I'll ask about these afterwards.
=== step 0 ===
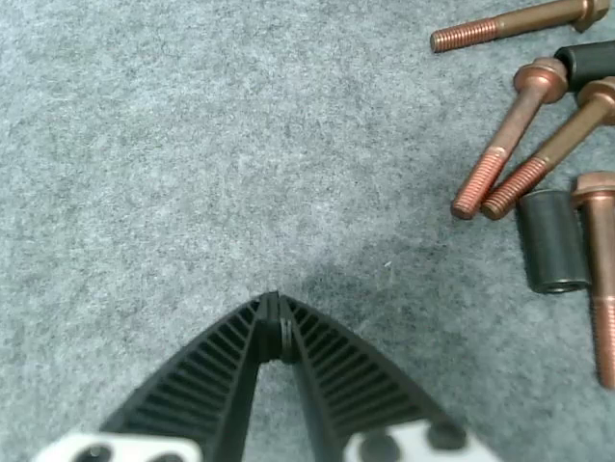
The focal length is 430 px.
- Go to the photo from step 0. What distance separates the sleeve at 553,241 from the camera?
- 150 mm.
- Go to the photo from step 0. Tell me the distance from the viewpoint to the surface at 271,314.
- 121 mm.
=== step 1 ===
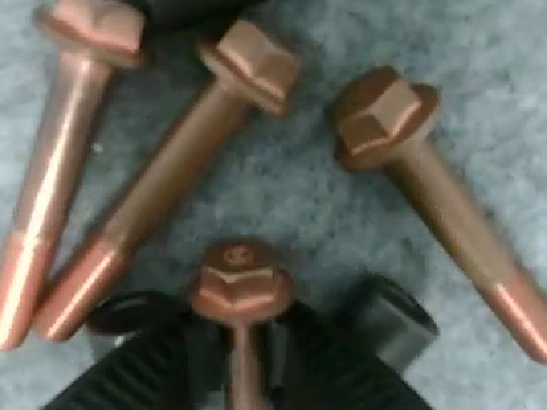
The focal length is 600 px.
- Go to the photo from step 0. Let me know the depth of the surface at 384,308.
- 160 mm.
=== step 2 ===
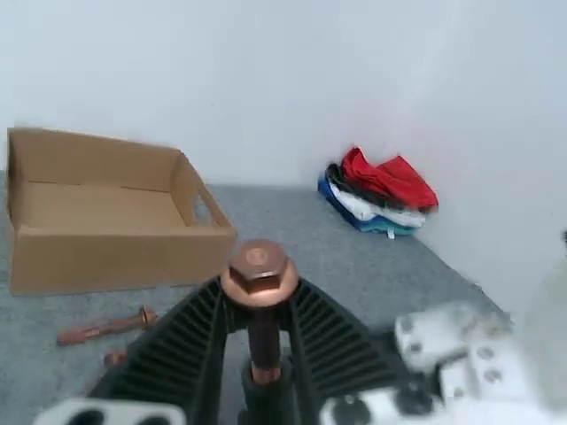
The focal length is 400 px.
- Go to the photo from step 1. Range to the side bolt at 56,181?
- 105 mm.
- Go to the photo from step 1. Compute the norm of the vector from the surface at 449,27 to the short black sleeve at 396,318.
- 54 mm.
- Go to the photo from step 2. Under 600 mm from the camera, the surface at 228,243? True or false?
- True.
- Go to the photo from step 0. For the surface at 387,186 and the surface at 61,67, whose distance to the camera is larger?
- The surface at 61,67.
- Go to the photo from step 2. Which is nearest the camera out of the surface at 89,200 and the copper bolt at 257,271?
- The copper bolt at 257,271.
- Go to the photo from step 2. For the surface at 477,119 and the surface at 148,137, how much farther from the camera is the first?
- 142 mm.
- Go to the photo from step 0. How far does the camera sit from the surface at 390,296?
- 162 mm.
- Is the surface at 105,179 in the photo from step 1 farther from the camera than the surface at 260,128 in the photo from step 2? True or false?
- False.
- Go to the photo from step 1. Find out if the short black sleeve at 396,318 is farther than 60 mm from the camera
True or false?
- True.
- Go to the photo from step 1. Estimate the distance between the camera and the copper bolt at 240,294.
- 103 mm.
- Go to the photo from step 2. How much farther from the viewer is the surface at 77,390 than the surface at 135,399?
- 200 mm.
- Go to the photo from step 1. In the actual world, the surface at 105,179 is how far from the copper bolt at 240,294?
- 37 mm.
